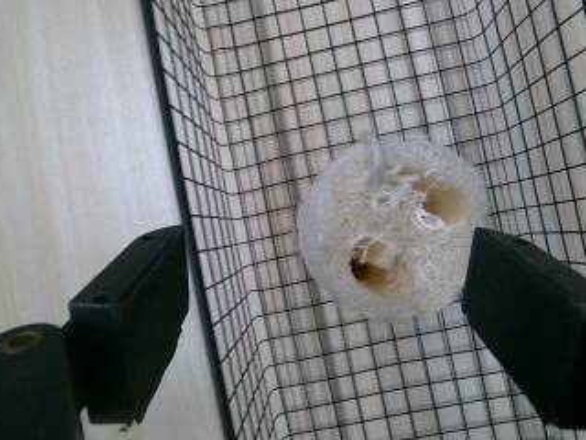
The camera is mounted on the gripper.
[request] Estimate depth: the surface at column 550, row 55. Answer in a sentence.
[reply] The surface at column 550, row 55 lies at roughly 8.0 in from the camera.
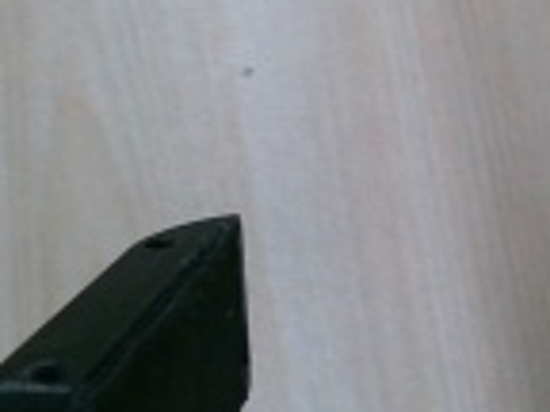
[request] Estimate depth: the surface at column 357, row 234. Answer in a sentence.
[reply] The surface at column 357, row 234 lies at roughly 6.8 in from the camera.
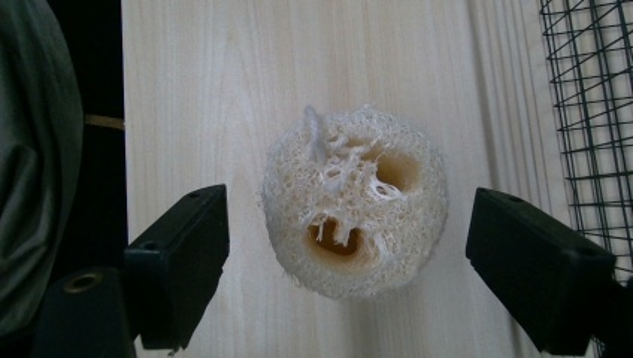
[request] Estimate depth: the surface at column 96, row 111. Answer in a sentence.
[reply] The surface at column 96, row 111 lies at roughly 12.1 in from the camera.
